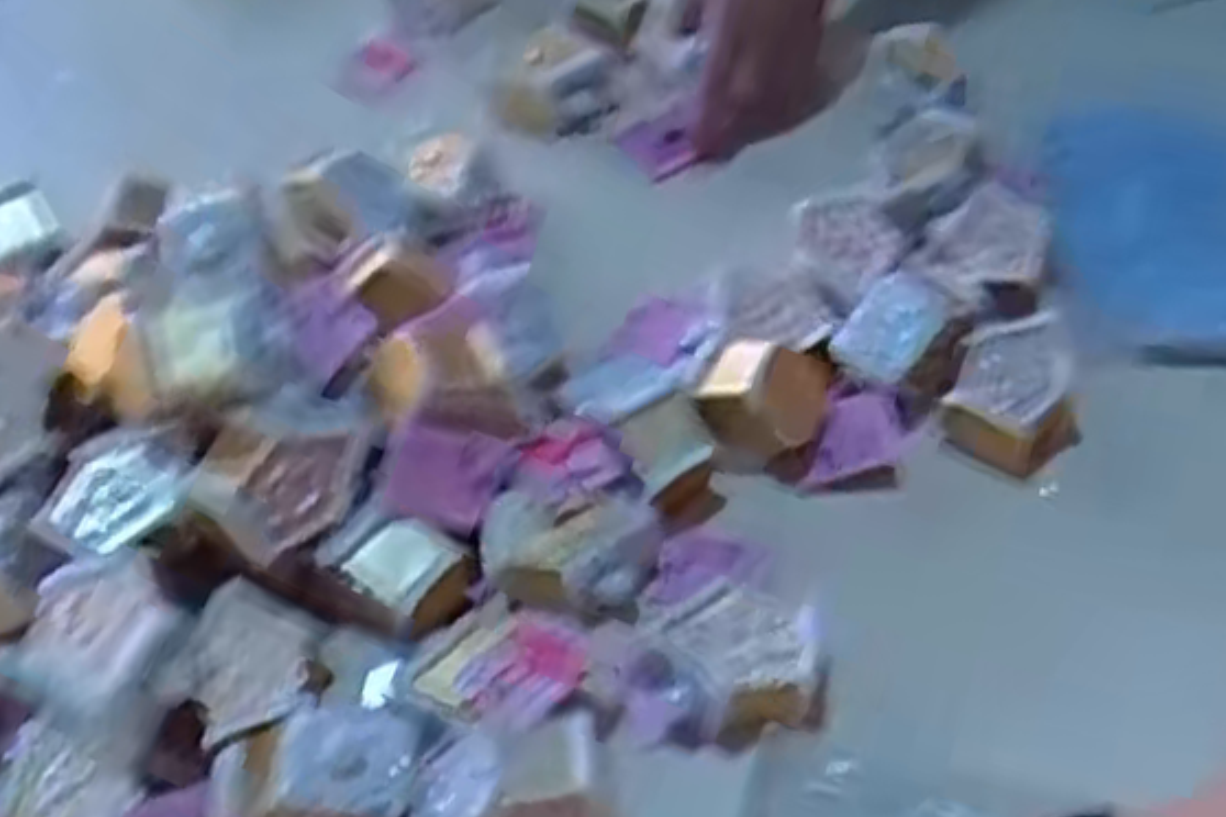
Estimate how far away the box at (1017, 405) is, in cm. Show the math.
Opposite edges: (1022, 318), (1022, 480)
True size ≈ 8.9 cm
Size in the image = 480 − 318 = 162 px
Focal length ≈ 1470 px
Depth = focal length × true size ÷ size in the image = 1470 × 8.9 ÷ 162 = 80.8 cm
